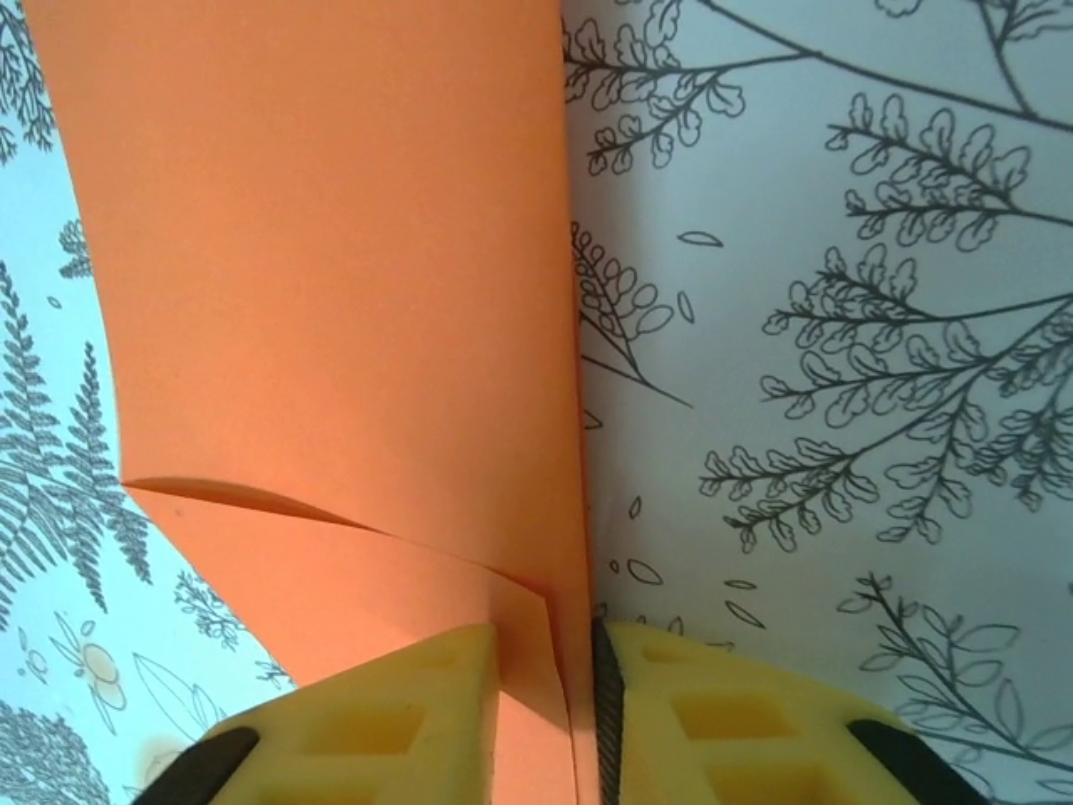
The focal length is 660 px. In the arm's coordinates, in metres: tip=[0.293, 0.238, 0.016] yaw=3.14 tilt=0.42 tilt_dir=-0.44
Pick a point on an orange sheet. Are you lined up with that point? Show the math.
Orange sheet: at (322, 185)
Spot straight below the gripper: (549, 651)
Error right in the image ~ -0.030 m
Error up in the image ~ 0.065 m
Image right, in the arm's axes = (cos(yaw), sin(yaw)) = (cos(3.14), sin(3.14)) = (-1.000, 0.002)
Image up, in the arm's axes = (-sin(yaw), cos(yaw)) = (-0.002, -1.000)
Move = error right * image right + error up * image up = -0.030 * (-1.000, 0.002) + 0.065 * (-0.002, -1.000) = (0.030, -0.065) m
New position = tip + move = (0.293, 0.238) + (0.030, -0.065) = (0.323, 0.173) m
Length of the move = sqrt(0.030**2 + (-0.065)**2) = 0.072 m
Lined up (within 0.02 m)? 0.072 >= 0.02, so no
